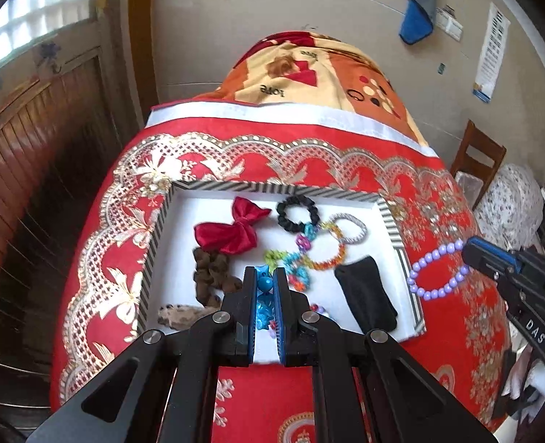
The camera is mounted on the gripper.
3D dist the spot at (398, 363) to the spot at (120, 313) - 276 millimeters
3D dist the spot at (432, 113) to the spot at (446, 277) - 765 millimeters
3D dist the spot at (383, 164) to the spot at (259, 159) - 262 millimeters
